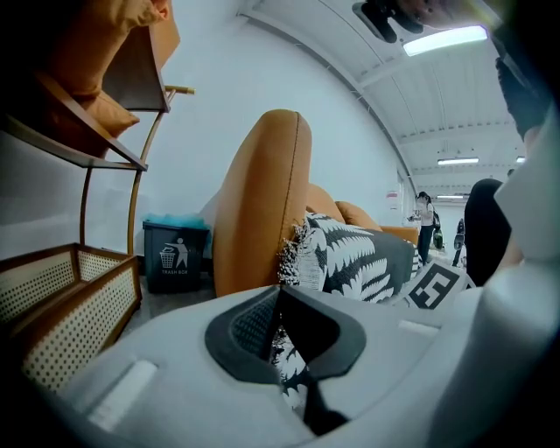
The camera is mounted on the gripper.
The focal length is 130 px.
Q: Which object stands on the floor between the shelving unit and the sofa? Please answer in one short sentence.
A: A trash bin stands on the floor between the shelving unit and the sofa.
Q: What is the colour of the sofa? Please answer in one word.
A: Brown
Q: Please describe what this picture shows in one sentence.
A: The picture shows a wide-angle view from a gripper in a white-walled room, with a sofa bearing a leaf-patterned textile, a shelving unit, a trash bin and people in the background.
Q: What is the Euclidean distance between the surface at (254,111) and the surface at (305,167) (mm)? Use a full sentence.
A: Going straight from the surface at (254,111) to the surface at (305,167) covers 1016 mm.
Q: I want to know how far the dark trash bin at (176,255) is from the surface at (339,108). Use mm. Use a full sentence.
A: In the real scene, the dark trash bin at (176,255) and the surface at (339,108) are separated by 2238 mm, point to point.
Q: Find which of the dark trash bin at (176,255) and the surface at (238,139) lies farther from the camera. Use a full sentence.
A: Comparing how far the dark trash bin at (176,255) and the surface at (238,139) are from the camera, the farther is the surface at (238,139).
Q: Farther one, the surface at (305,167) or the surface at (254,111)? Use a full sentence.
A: Out of the surface at (305,167) and the surface at (254,111), the one further from the camera is the surface at (254,111).
